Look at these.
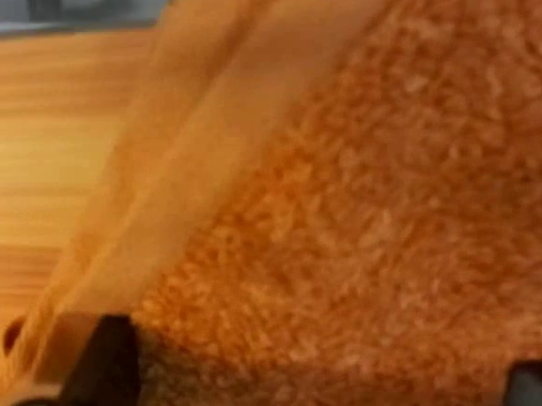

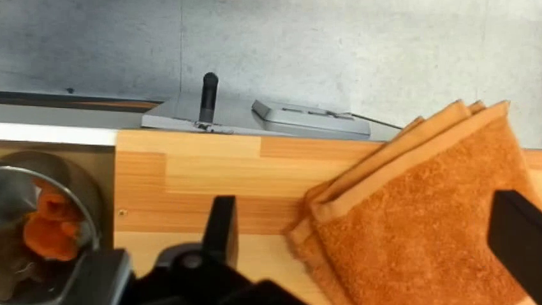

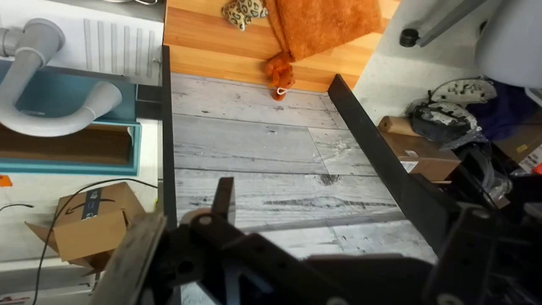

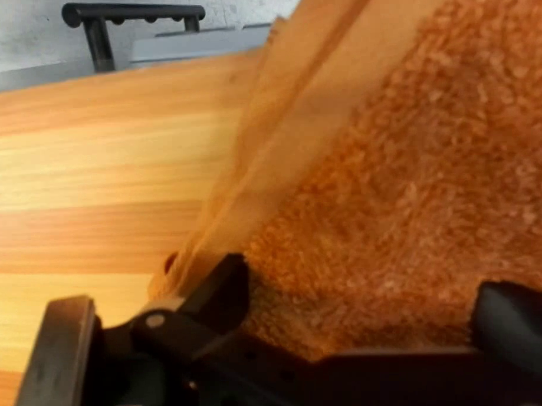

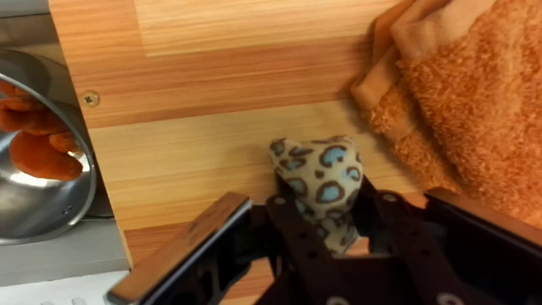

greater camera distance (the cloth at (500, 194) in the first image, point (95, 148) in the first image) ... point (95, 148) in the first image
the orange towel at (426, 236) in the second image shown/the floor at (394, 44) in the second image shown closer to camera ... the orange towel
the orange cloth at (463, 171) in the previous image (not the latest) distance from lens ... 11.3 cm
